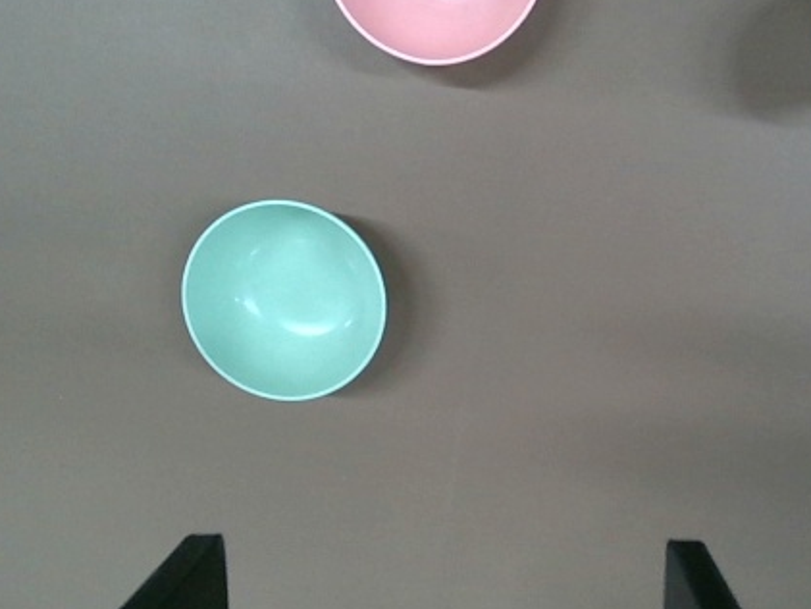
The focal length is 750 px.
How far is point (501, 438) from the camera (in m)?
0.558
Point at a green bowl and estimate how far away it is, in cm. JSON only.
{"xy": [282, 299], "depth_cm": 53.5}
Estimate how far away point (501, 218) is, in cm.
52.4
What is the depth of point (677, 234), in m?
0.523
